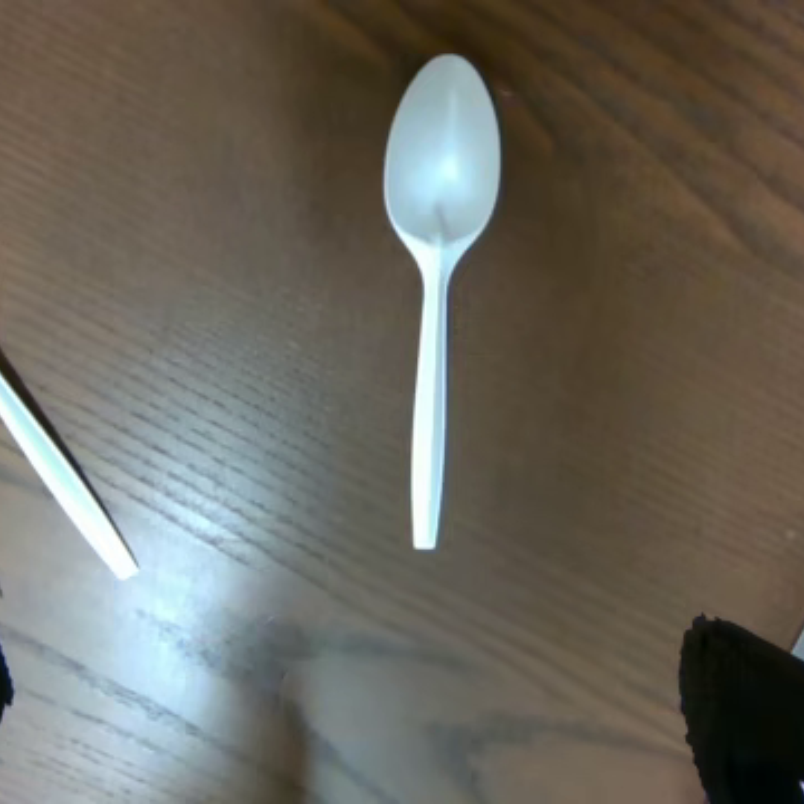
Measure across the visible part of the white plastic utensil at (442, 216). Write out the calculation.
Real size: about 15.1 cm
Edge pixels: (442, 56), (442, 501)
Size in the image = 501 - 56 = 445 px
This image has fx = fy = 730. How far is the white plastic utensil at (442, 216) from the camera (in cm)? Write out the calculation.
Distance = focal length * real size / size in the image = 730 * 15.1 / 445 = 24.8 cm
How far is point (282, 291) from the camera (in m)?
0.253
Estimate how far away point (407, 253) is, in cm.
25.1
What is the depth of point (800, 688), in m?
0.073
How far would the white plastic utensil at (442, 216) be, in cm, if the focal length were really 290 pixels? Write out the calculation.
Distance = focal length * real size / size in the image = 290 * 15.1 / 445 = 9.8 cm
